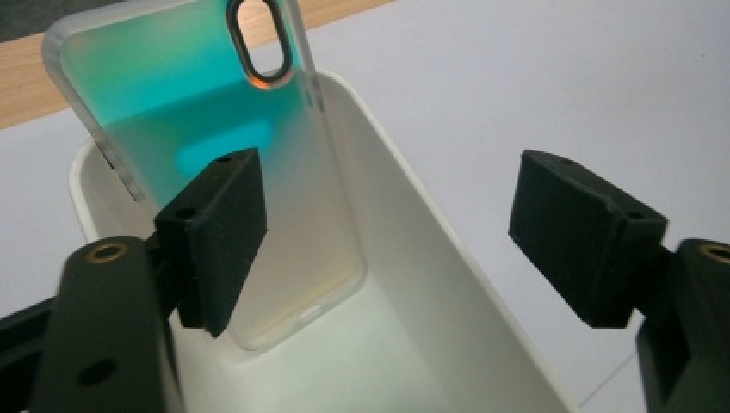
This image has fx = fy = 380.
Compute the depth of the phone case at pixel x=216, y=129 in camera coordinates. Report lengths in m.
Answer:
I'd estimate 0.133 m.
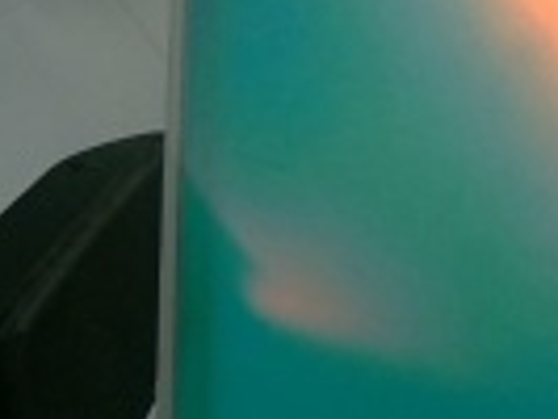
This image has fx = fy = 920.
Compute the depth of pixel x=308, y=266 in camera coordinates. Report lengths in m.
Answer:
I'd estimate 0.083 m.
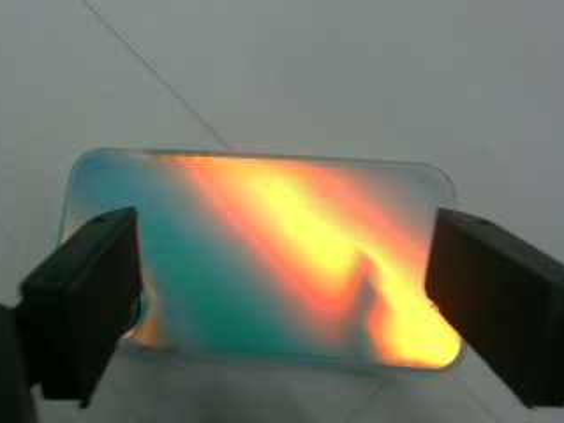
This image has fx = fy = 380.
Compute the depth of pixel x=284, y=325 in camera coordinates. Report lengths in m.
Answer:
I'd estimate 0.137 m.
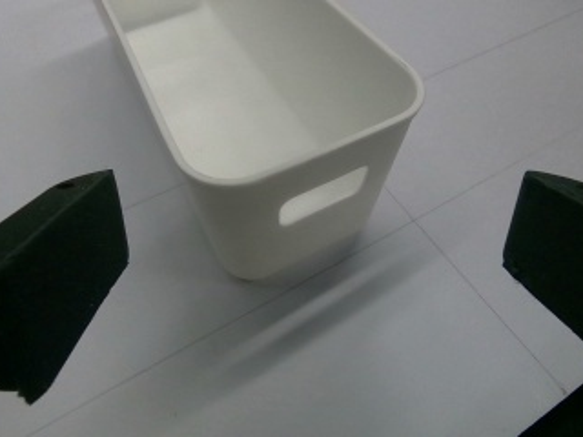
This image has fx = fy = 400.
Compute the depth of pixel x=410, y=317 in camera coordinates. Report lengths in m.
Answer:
I'd estimate 0.198 m.
